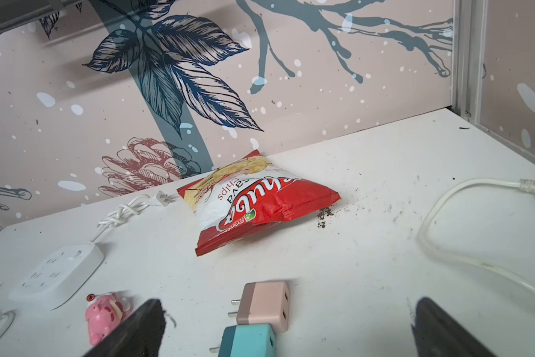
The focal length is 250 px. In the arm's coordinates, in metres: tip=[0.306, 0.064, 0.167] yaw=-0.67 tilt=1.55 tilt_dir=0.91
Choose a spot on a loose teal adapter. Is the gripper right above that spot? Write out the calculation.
Loose teal adapter: pixel (245, 356)
Spot straight below the gripper: below the image
Offset right in the image ≈ -0.073 m
Offset up in the image ≈ 0.060 m
Image right, in the arm's axes = (cos(yaw), sin(yaw)) = (cos(-0.67), sin(-0.67)) = (0.784, -0.621)
Image up, in the arm's axes = (-sin(yaw), cos(yaw)) = (0.621, 0.784)
Move = offset right · image right + offset up · image up = -0.073 · (0.784, -0.621) + 0.060 · (0.621, 0.784) = (-0.020, 0.092) m
New position = tip + move = (0.306, 0.064) + (-0.020, 0.092) = (0.286, 0.156) m
Distance to move = √((-0.020)² + 0.092²) = 0.094 m
Lined up (within 0.02 m)? 0.094 ≥ 0.02, so no
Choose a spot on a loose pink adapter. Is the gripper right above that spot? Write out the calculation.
Loose pink adapter: pixel (266, 305)
Spot straight below the gripper: below the image
Offset right in the image ≈ -0.057 m
Offset up in the image ≈ 0.099 m
Image right, in the arm's axes = (cos(yaw), sin(yaw)) = (cos(-0.67), sin(-0.67)) = (0.784, -0.621)
Image up, in the arm's axes = (-sin(yaw), cos(yaw)) = (0.621, 0.784)
Move = offset right · image right + offset up · image up = -0.057 · (0.784, -0.621) + 0.099 · (0.621, 0.784) = (0.017, 0.113) m
New position = tip + move = (0.306, 0.064) + (0.017, 0.113) = (0.323, 0.177) m
Distance to move = √(0.017² + 0.113²) = 0.114 m
Lined up (within 0.02 m)? 0.114 ≥ 0.02, so no
